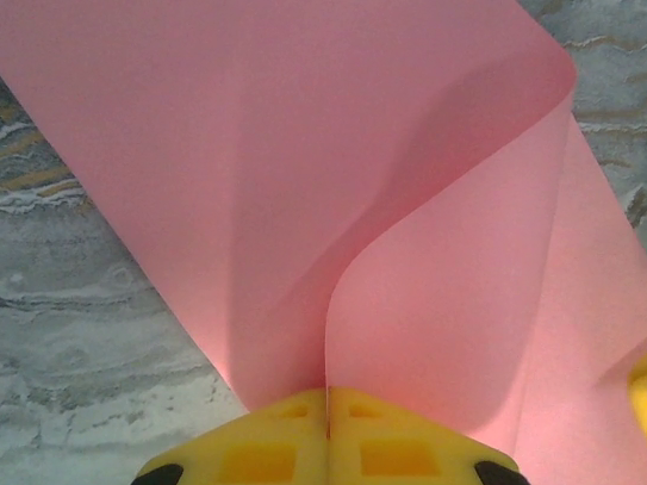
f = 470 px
Quick check: how far is the paper located at (288, 131) from pixel (155, 180) (cm)? Answer: 2.7
distance from camera to the paper located at (288, 131) (cm)? Answer: 9.1
Looking at this photo, what's the depth of pixel (545, 417) (cm)? Answer: 11.1
How far off is pixel (508, 76) from pixel (334, 148) (cm)? Answer: 4.4
Please tell me the depth of pixel (334, 148) as seen from the camera. I need it in cm. Answer: 9.4
Looking at this photo, what's the depth of pixel (371, 141) (cm)? Answer: 9.6
